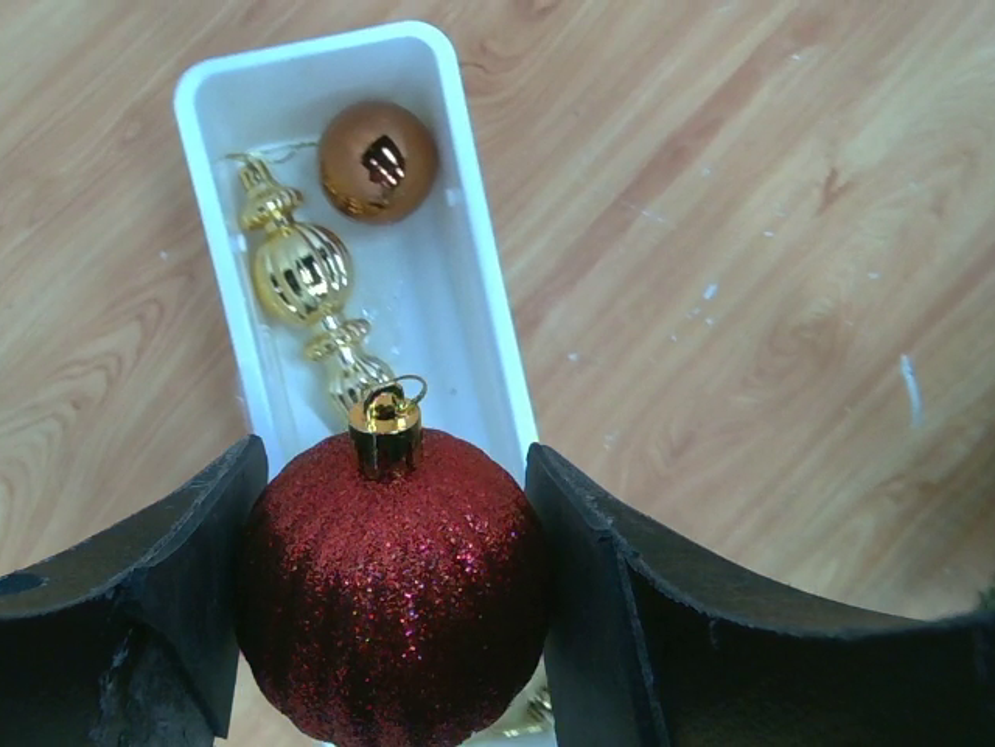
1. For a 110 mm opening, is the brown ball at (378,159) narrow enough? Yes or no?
Yes
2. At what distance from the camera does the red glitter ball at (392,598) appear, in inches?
3.8
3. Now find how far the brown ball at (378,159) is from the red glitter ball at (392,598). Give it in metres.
0.192
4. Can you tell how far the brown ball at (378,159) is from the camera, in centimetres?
25.1
